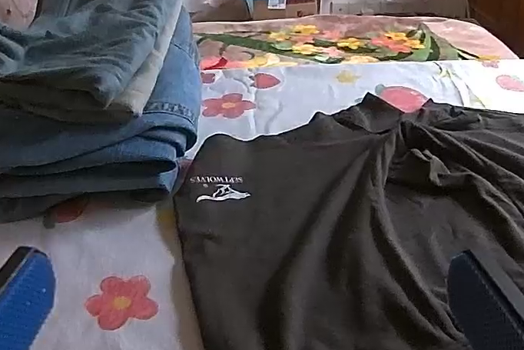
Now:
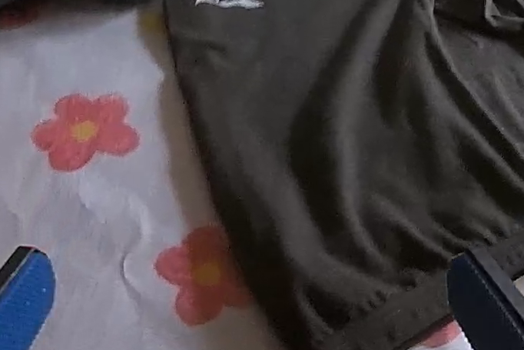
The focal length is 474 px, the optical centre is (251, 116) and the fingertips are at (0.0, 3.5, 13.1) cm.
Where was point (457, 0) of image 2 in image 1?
[410, 165]
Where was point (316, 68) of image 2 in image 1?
[286, 244]
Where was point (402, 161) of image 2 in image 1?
[339, 314]
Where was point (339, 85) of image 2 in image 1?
[297, 262]
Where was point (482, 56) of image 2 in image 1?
[424, 215]
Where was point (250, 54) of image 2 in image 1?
[238, 238]
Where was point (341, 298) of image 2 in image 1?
out of view
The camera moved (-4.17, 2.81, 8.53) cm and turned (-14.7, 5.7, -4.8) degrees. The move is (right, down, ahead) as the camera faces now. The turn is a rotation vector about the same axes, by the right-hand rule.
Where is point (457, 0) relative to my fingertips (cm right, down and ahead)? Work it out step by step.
In image 1: (410, 165)
Lens distortion: too large to triangulate
Estimated depth: about 26.3 cm
Right of the camera: about 12.6 cm
Down from the camera: about -7.1 cm
Offset = (right, down, depth) - fingertips = (12.6, -7.1, 26.3) - (0.0, 3.5, 13.1) = (12.6, -10.6, 13.2) cm
If I closed now, would that point be between the fingertips? no
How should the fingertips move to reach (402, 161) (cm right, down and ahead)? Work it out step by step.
In image 1: (339, 314)
Lens distortion: large, but it mostly cancels out here
With the camera's turn undone = (339, 314) rotated by (14.7, -5.7, 4.8) degrees = (276, 185)
Shift in x = 276 - 402 = -126 px
Pixels from centre = 276 - 251 = 25 px
Depth = (focal length * move right - pixels from centre * move ahead) / shift = (474 * (-4.17) - 25 * 8.53) / (-126) = (-1976.58 - 213.25) / (-126) = -2189.83 / (-126) = 17.4 cm
Right of the camera: about 5.8 cm
Down from the camera: about 1.7 cm
Offset = (right, down, depth) - fingertips = (5.8, 1.7, 17.4) - (0.0, 3.5, 13.1) = (5.8, -1.8, 4.3) cm
If I closed now, would that point be between the fingertips? no
